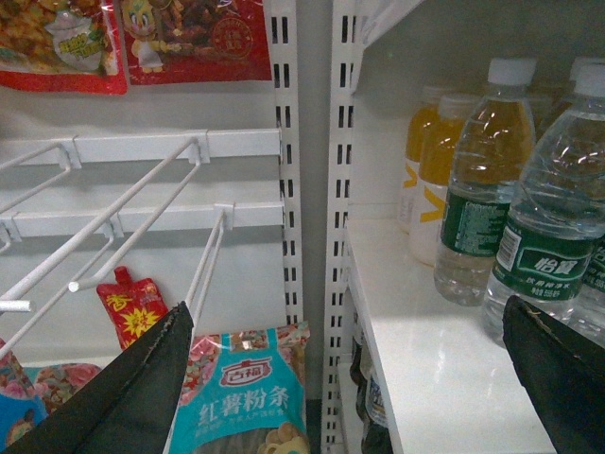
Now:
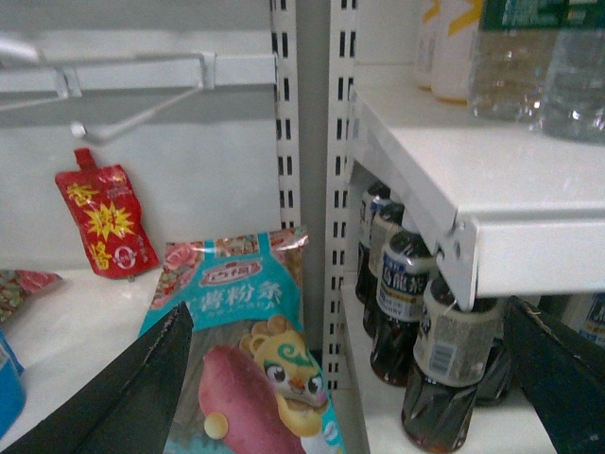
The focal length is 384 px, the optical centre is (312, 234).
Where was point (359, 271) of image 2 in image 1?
[353, 360]
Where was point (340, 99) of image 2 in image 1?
[337, 227]
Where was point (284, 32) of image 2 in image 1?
[289, 179]
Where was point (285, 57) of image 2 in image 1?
[290, 196]
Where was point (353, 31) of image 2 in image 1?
[347, 179]
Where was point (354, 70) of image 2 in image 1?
[348, 207]
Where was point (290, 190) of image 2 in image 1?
[294, 292]
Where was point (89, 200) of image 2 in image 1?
[124, 306]
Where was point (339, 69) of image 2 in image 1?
[336, 206]
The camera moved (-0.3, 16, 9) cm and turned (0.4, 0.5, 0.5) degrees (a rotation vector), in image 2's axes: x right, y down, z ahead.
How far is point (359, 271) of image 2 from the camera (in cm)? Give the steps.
Same point in image 1: (353, 360)
Lens distortion: small
Without the rotation = (353, 360) rotated by (-0.4, -0.5, -0.5) degrees = (351, 363)
Parallax in y = 363 - 271 = 92 px
Pixels from centre = 363 - 234 = 129 px
Depth = (focal length × move down - pixels from centre × move ahead) / parallax = (384 × 16 - 129 × 9) / 92 = (6144 - 1161) / 92 = 4983 / 92 = 54.2 cm
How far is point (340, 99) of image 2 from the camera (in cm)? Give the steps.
Same point in image 1: (337, 227)
Lens distortion: small
Without the rotation = (337, 227) rotated by (-0.4, -0.5, -0.5) degrees = (334, 229)
Parallax in y = 229 - 99 = 130 px
Pixels from centre = 229 - 234 = -5 px
Depth = (focal length × move down - pixels from centre × move ahead) / parallax = (384 × 16 - (-5) × 9) / 130 = (6144 - (-45)) / 130 = 6189 / 130 = 47.6 cm
